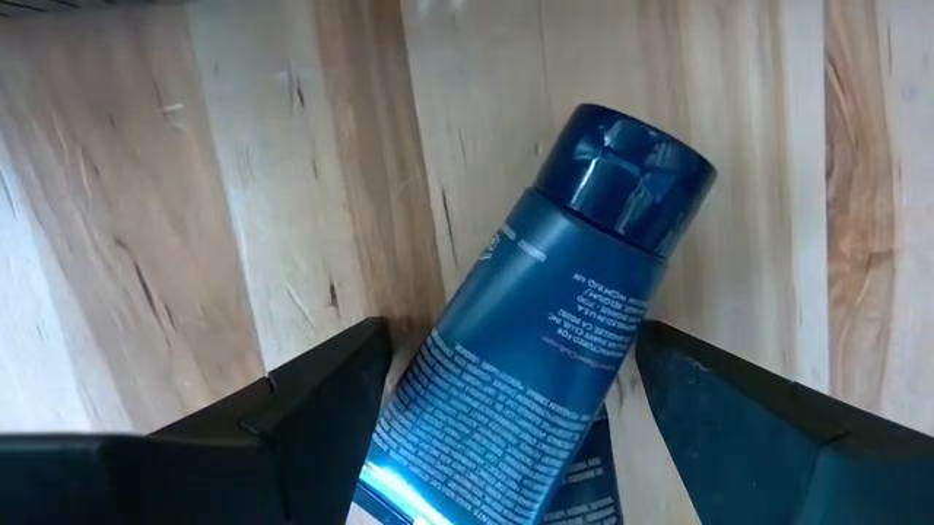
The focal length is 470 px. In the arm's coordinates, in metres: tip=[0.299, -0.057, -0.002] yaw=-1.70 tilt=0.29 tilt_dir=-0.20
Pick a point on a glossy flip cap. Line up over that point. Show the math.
Glossy flip cap: pixel (623, 175)
Spot straight below the gripper: (513, 349)
Gap right in the image ≈ 0.016 m
Gap up in the image ≈ 0.036 m
Image right, in the arm's axes = (cos(yaw), sin(yaw)) = (cos(-1.70), sin(-1.70)) = (-0.129, -0.992)
Image up, in the arm's axes = (-sin(yaw), cos(yaw)) = (0.992, -0.129)
Move = gap right * image right + gap up * image up = 0.016 * (-0.129, -0.992) + 0.036 * (0.992, -0.129) = (0.034, -0.021) m
Target = tip + move = (0.299, -0.057) + (0.034, -0.021) = (0.333, -0.078) m
Length of the move = sqrt(0.034^2 + (-0.021)^2) = 0.040 m
Lined up before the move (within 0.02 m)? 0.040 >= 0.02, so no
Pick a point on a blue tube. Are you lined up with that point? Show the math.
Blue tube: pixel (485, 457)
Spot straight below the gripper: (513, 349)
Gap right in the image ≈ -0.007 m
Gap up in the image ≈ -0.014 m
Image right, in the arm's axes = (cos(yaw), sin(yaw)) = (cos(-1.70), sin(-1.70)) = (-0.129, -0.992)
Image up, in the arm's axes = (-sin(yaw), cos(yaw)) = (0.992, -0.129)
Move = gap right * image right + gap up * image up = -0.007 * (-0.129, -0.992) + (-0.014) * (0.992, -0.129) = (-0.013, 0.009) m
Target = tip + move = (0.299, -0.057) + (-0.013, 0.009) = (0.286, -0.048) m
Length of the move = sqrt((-0.013)^2 + 0.009^2) = 0.016 m
Lined up (within 0.02 m)? 0.016 < 0.02, so yes
